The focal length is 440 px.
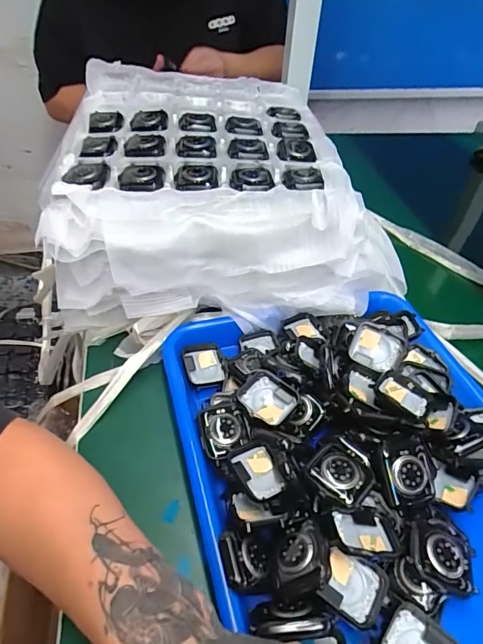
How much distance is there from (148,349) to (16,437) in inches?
5.00

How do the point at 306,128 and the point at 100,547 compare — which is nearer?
the point at 100,547

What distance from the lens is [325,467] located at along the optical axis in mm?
306

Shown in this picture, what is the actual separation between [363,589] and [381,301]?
0.27 m

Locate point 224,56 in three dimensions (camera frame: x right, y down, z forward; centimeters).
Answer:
(-3.5, -54.8, 91.6)

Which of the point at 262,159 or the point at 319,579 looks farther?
the point at 262,159

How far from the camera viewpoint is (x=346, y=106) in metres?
1.36

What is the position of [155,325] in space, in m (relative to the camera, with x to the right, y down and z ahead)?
(-0.079, 0.003, 0.408)

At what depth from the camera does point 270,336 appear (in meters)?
0.43

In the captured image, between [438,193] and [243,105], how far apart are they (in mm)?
651

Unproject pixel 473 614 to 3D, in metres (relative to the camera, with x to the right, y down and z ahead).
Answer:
(0.150, 0.189, 0.287)

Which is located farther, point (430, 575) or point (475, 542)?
point (475, 542)

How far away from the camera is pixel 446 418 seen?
1.090 ft

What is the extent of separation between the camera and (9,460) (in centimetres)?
28.6

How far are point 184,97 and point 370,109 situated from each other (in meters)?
1.03

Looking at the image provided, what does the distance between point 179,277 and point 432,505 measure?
0.27m

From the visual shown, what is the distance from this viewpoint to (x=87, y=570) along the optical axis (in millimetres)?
221

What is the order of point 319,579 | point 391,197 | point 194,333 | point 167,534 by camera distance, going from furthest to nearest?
point 391,197 > point 194,333 > point 167,534 > point 319,579

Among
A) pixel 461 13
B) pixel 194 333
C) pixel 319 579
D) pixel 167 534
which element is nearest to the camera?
pixel 319 579

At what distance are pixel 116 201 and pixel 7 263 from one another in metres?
1.41

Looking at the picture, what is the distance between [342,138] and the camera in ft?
2.97

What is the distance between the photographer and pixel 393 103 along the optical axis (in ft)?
4.45

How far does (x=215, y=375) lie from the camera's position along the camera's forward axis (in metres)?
0.40
